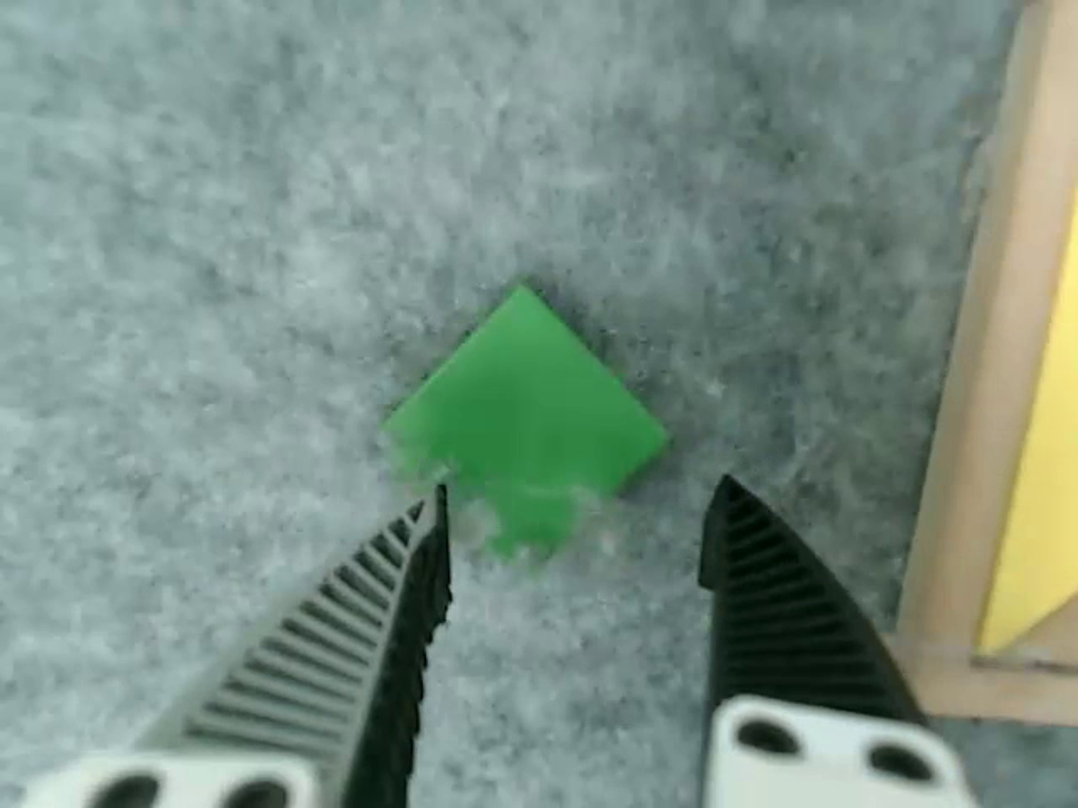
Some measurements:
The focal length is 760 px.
<question>Check whether the width of the green square seen at x=526, y=423 is under 0.05m.</question>
<answer>yes</answer>
<question>the depth at the green square seen at x=526, y=423?</question>
<answer>0.131m</answer>
